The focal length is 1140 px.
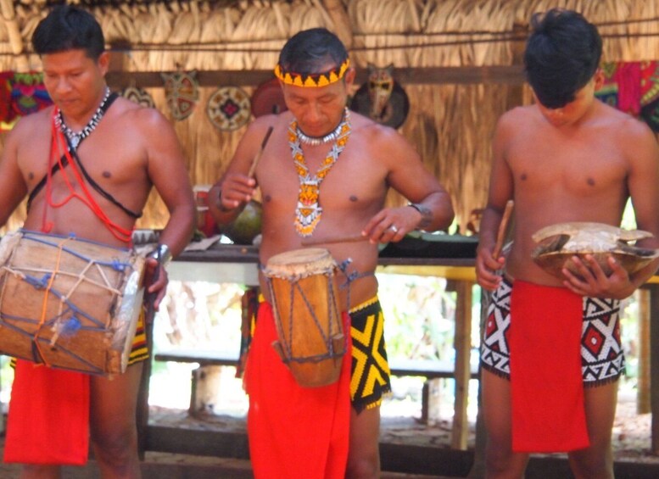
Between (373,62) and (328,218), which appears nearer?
(328,218)

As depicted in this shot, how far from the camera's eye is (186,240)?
13.5 ft

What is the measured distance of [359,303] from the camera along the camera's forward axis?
13.1ft

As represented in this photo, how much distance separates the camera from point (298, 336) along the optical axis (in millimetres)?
3715

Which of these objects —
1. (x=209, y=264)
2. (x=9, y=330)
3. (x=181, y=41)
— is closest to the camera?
(x=9, y=330)

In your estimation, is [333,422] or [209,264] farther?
[209,264]

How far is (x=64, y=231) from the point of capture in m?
3.99

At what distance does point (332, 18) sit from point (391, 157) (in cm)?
251

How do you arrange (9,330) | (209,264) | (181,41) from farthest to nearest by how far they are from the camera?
1. (181,41)
2. (209,264)
3. (9,330)

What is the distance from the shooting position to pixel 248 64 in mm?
6695

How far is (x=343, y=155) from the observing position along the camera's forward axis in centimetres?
406

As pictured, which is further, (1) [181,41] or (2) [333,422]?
(1) [181,41]

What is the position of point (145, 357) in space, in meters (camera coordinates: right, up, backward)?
(-0.67, -0.43, -4.14)

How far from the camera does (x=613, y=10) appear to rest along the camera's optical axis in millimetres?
6020

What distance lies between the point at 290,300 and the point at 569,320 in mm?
1007

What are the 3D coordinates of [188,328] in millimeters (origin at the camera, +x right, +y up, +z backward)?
(-1126, -712, -9109)

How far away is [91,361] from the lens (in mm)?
3688

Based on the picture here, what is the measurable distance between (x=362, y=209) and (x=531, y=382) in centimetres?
85

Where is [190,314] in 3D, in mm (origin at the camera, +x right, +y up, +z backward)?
(-1110, -596, -9086)

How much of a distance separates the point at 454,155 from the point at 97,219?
10.2 ft

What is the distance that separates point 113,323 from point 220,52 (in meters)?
3.38

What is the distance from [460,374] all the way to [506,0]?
2069mm

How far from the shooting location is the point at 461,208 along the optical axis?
664cm
